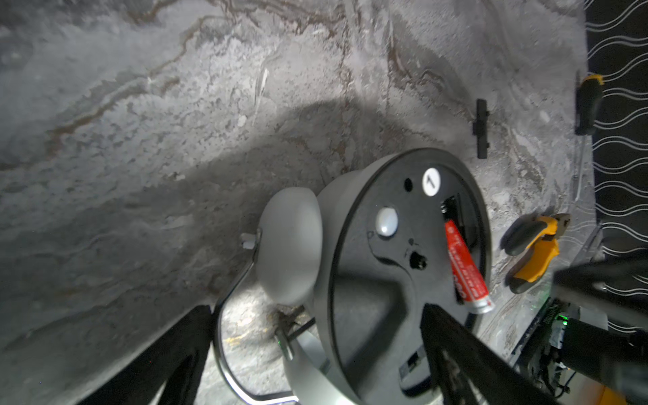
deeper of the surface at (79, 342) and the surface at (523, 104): the surface at (523, 104)
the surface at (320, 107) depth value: 14.0 centimetres
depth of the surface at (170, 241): 10.4 centimetres
